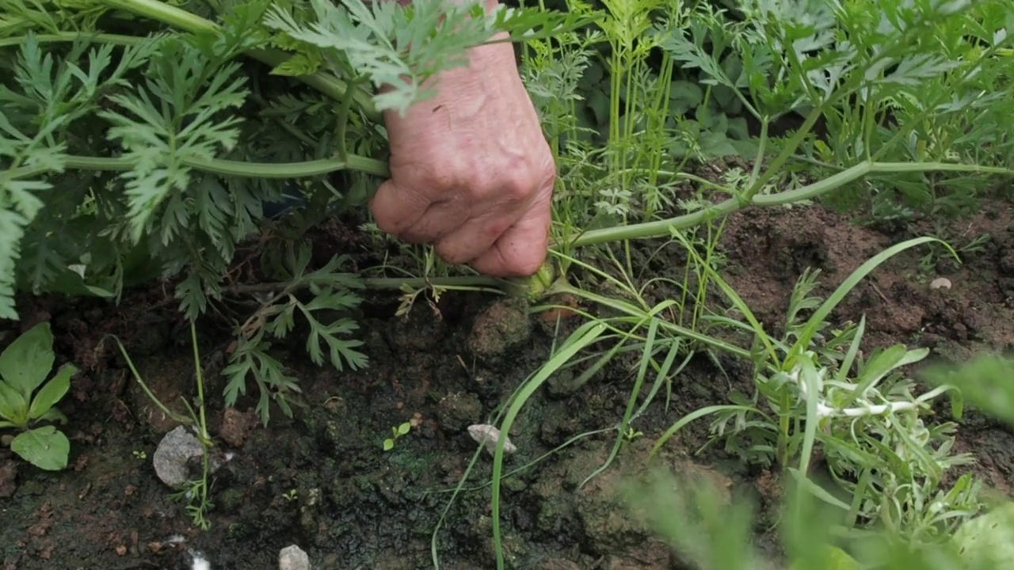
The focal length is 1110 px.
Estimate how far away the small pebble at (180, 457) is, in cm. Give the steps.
Edges: (189, 431), (163, 483)
Physical size: about 2.7 cm
Apparent size = sqrt((189 - 163)^2 + (483 - 431)^2) = 58 px
Distance = focal length * physical size / apparent size = 1110 * 2.7 / 58 = 51.7 cm
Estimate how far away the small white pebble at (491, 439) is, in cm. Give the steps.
Edges: (474, 424), (509, 453)
Physical size: about 2.1 cm
Apparent size = sqrt((509 - 474)^2 + (453 - 424)^2) = 45 px
Distance = focal length * physical size / apparent size = 1110 * 2.1 / 45 = 51.8 cm
